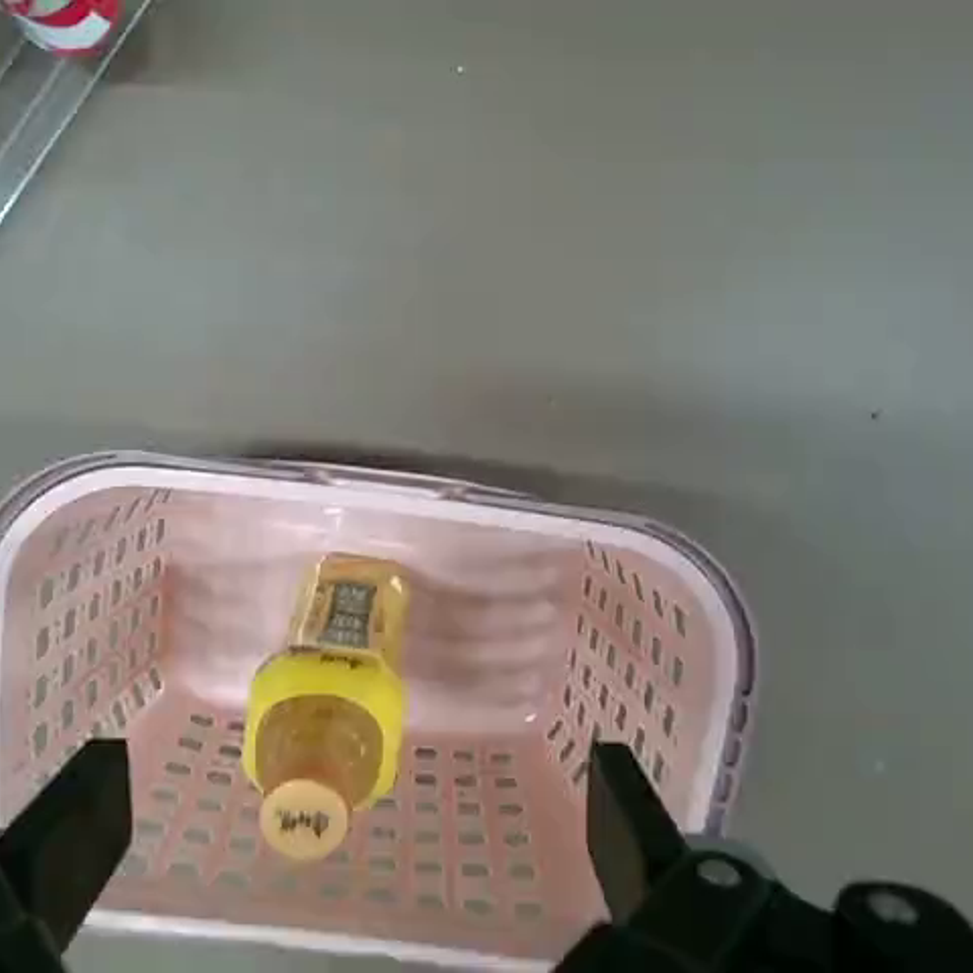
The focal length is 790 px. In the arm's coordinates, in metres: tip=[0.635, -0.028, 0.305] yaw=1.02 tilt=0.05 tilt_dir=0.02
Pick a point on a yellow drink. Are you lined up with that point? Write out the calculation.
Yellow drink: at (325, 692)
Where the gripper would land: (386, 498)
Error right in the picture ≈ -0.020 m
Error up in the picture ≈ -0.043 m
Picture right, in the arm's axes = (cos(yaw), sin(yaw)) = (cos(1.02), sin(1.02)) = (0.523, 0.852)
Picture up, in the arm's axes = (-sin(yaw), cos(yaw)) = (-0.852, 0.523)
Move = error right × picture right + error up × picture up = -0.020 × (0.523, 0.852) + (-0.043) × (-0.852, 0.523) = (0.026, -0.040) m
New position = tip + move = (0.635, -0.028) + (0.026, -0.040) = (0.661, -0.068) m
Distance to move = √(0.026² + (-0.040)²) = 0.048 m
Lined up (within 0.02 m)? 0.048 ≥ 0.02, so no
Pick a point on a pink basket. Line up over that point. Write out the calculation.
Pink basket: at (19, 611)
Where the gripper would land: (386, 498)
Error right in the picture ≈ -0.138 m
Error up in the picture ≈ -0.016 m
Picture right, in the arm's axes = (cos(yaw), sin(yaw)) = (cos(1.02), sin(1.02)) = (0.523, 0.852)
Picture up, in the arm's axes = (-sin(yaw), cos(yaw)) = (-0.852, 0.523)
Move = error right × picture right + error up × picture up = -0.138 × (0.523, 0.852) + (-0.016) × (-0.852, 0.523) = (-0.059, -0.126) m
New position = tip + move = (0.635, -0.028) + (-0.059, -0.126) = (0.576, -0.154) m
Distance to move = √((-0.059)² + (-0.126)²) = 0.139 m
Lined up before moving (within 0.02 m)? 0.139 ≥ 0.02, so no
